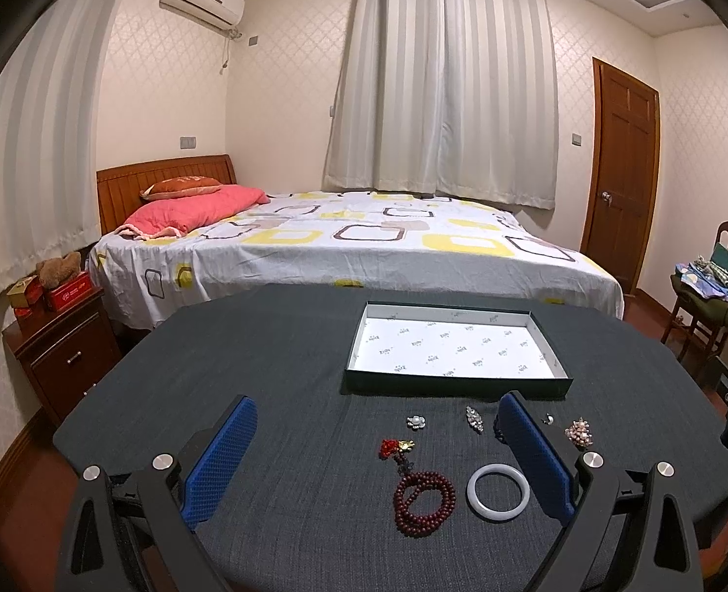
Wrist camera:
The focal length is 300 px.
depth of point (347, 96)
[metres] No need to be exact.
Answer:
I'd estimate 1.77 m.
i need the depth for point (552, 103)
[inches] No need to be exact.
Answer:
Close to 60 in.
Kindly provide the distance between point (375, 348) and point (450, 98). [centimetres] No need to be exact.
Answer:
roughly 196 cm
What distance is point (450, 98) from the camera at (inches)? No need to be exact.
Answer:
Looks like 66 in.
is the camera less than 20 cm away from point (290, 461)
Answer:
No
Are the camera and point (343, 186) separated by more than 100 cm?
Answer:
Yes
